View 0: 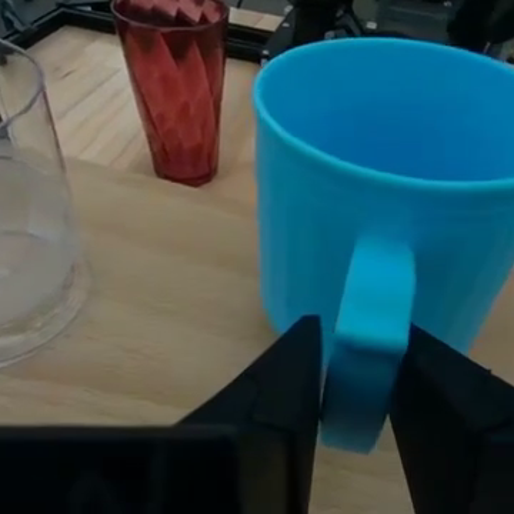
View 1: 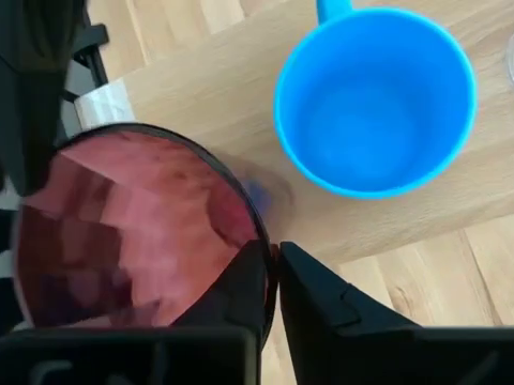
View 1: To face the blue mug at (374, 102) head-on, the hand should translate 72 mm to the right and 33 mm up.
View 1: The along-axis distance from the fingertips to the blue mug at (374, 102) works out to 131 mm.
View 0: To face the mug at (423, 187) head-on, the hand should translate 13 mm to the right and 37 mm up.
